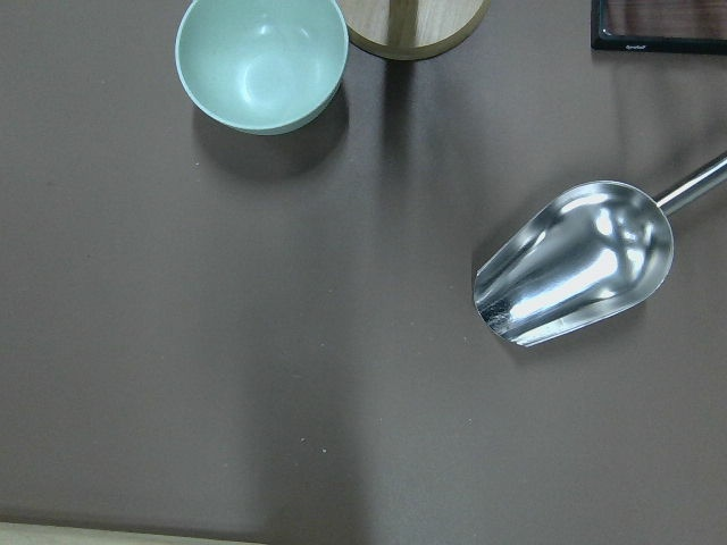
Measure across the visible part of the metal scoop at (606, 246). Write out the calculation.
Real size ≈ 9.8 cm
Endpoints: (582, 184), (631, 306)
Size in pixels = √((631 - 582)² + (306 - 184)²) = 131 px
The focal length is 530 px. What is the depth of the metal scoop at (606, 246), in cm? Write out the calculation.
Distance = focal length × real size / size in pixels = 530 × 9.8 / 131 = 39.6 cm
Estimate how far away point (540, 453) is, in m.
0.406
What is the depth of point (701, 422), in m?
0.403
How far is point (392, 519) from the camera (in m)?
0.406
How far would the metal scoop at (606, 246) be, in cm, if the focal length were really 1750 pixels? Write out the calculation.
Distance = focal length × real size / size in pixels = 1750 × 9.8 / 131 = 130.9 cm
